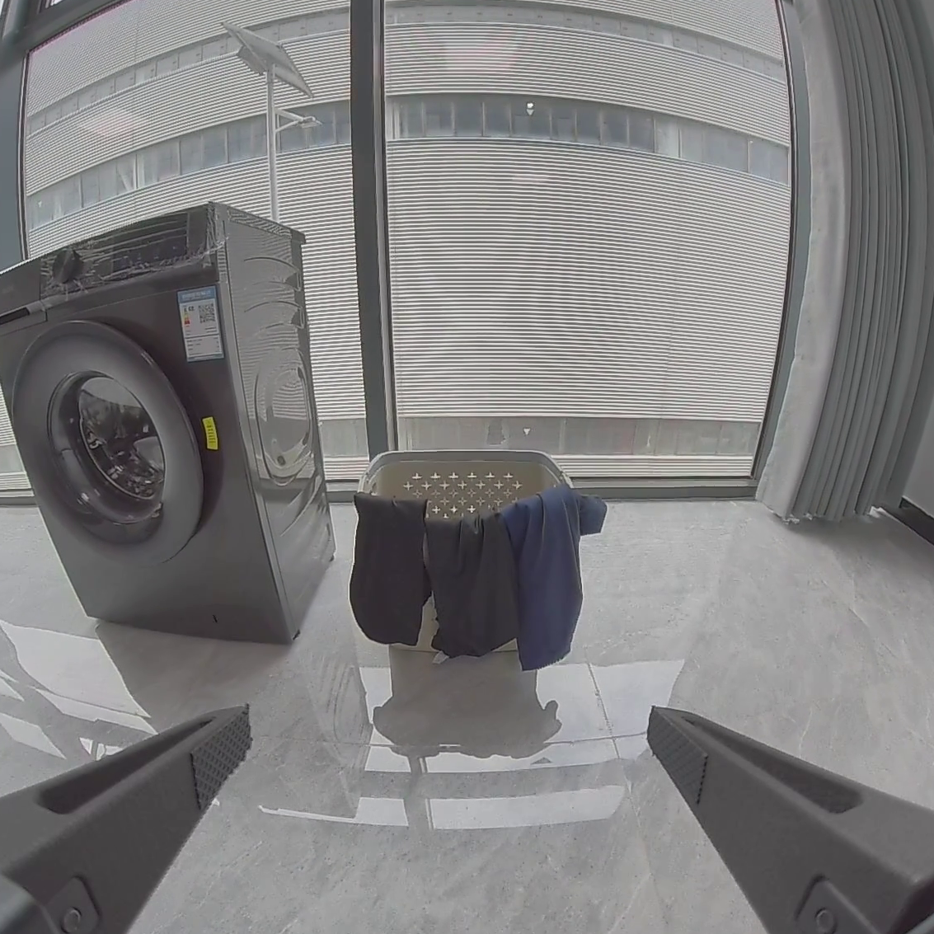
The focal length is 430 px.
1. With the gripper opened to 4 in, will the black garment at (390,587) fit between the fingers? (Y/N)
N
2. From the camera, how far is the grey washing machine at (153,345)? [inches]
About 23 in
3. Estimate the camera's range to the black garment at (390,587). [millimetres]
About 705 mm
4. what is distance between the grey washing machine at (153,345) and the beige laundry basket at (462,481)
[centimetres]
About 65 cm
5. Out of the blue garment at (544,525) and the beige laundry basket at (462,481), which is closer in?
The blue garment
